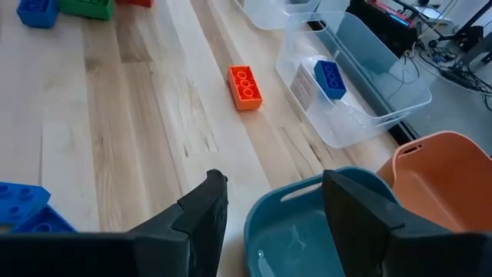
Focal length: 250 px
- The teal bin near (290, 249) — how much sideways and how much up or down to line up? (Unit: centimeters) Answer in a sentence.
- Pointing the fingers straight at the teal bin near (290, 249) calls for a shift of 3.0 centimetres to the right and 13.5 centimetres down.
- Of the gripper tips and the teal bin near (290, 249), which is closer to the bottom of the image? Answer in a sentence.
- The teal bin near (290, 249) is nearer the bottom of the image than the gripper tips.
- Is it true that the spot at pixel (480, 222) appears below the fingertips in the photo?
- Yes.
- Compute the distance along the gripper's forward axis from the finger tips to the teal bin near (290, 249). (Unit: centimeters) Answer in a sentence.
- Along the tool axis, the teal bin near (290, 249) sits beyond the tool tip by 10.2 centimetres.
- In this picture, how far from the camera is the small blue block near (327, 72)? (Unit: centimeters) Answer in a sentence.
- The small blue block near (327, 72) appears at a camera distance of 39.3 centimetres.
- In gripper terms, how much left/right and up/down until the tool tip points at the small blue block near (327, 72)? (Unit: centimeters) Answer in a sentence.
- Pointing the fingers straight at the small blue block near (327, 72) calls for a shift of 10.8 centimetres to the right and 1.8 centimetres up.
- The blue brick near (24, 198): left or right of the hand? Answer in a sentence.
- Aligning the TCP with the blue brick near (24, 198) requires a shift to the left.
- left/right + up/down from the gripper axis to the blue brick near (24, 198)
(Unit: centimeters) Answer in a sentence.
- The sideways and vertical offset from the gripper's axis to the blue brick near (24, 198) is 19.7 centimetres to the left and 6.1 centimetres down.
